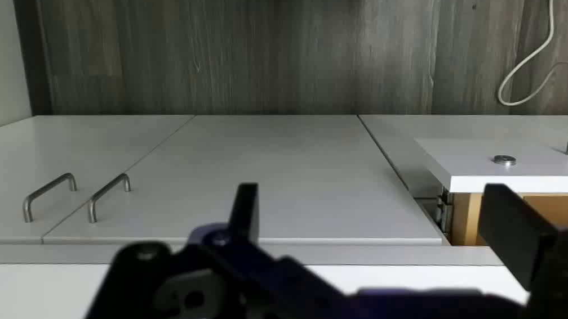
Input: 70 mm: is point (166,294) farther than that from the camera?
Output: yes
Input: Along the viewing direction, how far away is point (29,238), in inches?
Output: 18.8 in
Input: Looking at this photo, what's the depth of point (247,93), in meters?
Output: 1.254 m
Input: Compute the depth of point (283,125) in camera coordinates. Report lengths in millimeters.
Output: 1106 mm
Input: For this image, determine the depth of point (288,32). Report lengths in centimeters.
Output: 120.0 cm
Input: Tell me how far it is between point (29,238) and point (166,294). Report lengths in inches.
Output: 18.0 in
